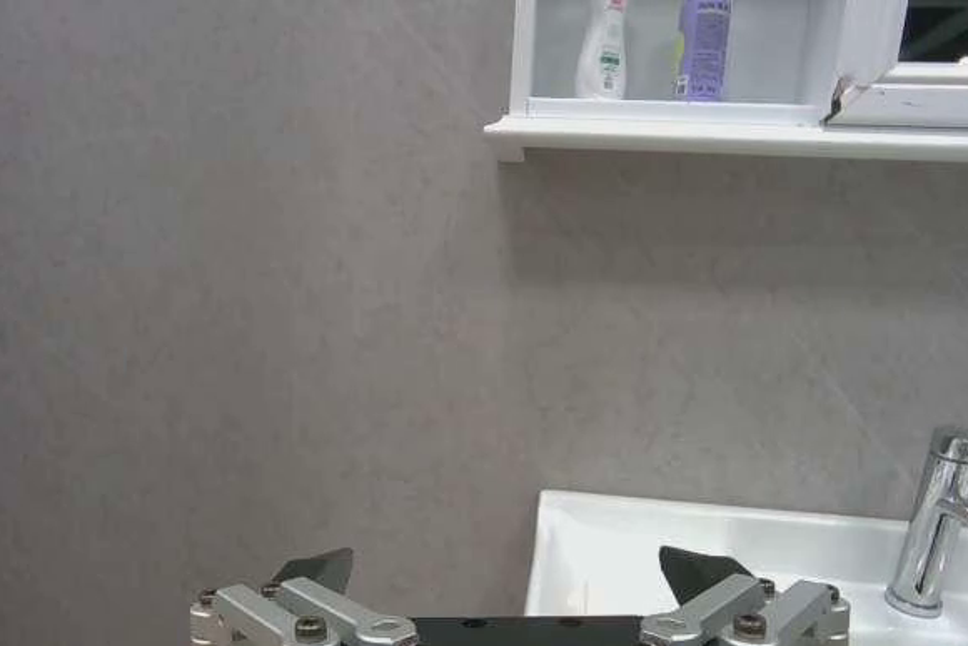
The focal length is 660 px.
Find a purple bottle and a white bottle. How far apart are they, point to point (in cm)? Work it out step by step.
Purple bottle: pixel (701, 40), depth ≈ 59.1 cm
White bottle: pixel (601, 65), depth ≈ 60.3 cm
Gap in the image plane ≈ 9.0 cm
Depth gap = 60.3 - 59.1 = 1.2 cm
Straight-line distance = sqrt(gap in the image plane^2 + depth gap^2) = sqrt(9.0^2 + 1.2^2) = 9.1 cm
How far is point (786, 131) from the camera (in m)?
0.56
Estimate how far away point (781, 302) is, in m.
0.69
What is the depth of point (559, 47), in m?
0.67
